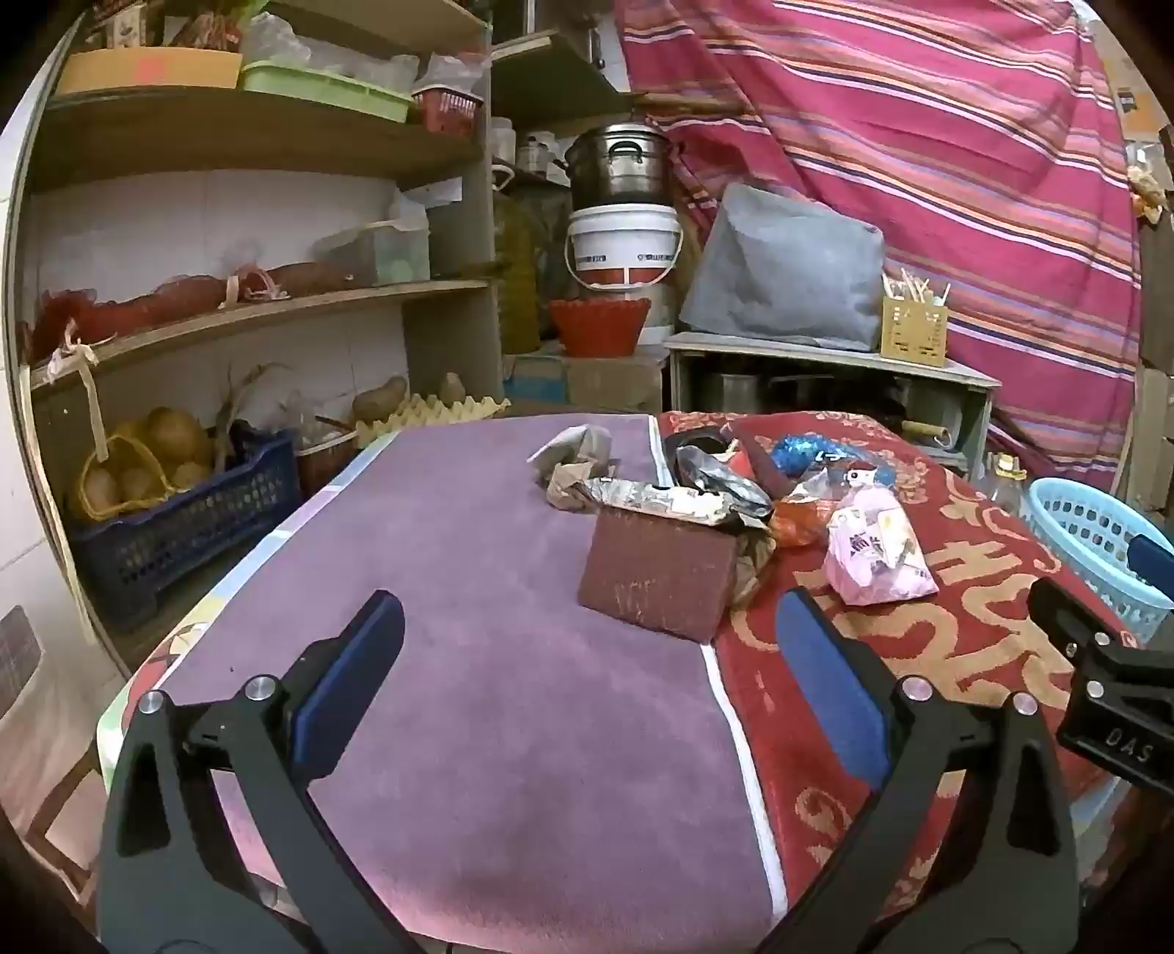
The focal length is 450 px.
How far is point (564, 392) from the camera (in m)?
0.923
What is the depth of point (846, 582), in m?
0.211
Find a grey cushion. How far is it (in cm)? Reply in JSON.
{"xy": [789, 271], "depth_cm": 85.6}
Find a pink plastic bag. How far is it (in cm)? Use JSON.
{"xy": [876, 554], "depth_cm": 20.7}
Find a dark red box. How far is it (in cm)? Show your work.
Position in the image: (656, 576)
Opposite edges: (646, 628), (673, 521)
Span in pixels = sqrt((673 - 646)^2 + (628 - 521)^2) = 110 px
Actual span: about 6.2 cm
Distance from the camera = focal length * actual span / span in pixels = 450 * 6.2 / 110 = 25.4 cm
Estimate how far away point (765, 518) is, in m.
0.252
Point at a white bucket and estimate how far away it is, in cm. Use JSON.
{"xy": [624, 246], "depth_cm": 102.4}
